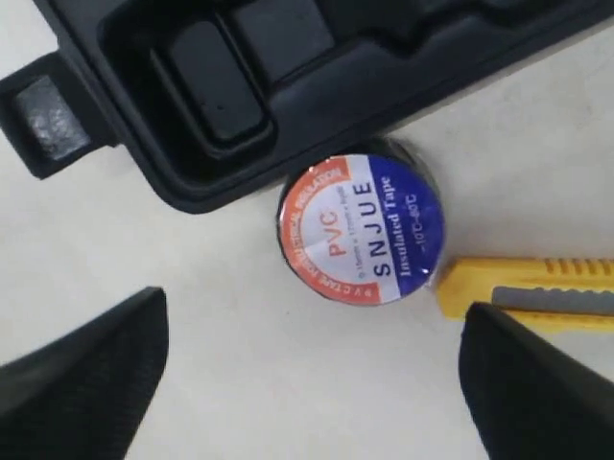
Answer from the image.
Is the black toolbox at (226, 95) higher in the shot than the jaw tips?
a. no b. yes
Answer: b
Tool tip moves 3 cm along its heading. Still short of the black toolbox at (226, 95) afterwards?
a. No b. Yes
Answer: b
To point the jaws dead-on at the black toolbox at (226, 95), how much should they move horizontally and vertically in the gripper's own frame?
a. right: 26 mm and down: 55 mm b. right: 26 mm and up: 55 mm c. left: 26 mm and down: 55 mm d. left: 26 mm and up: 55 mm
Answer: d
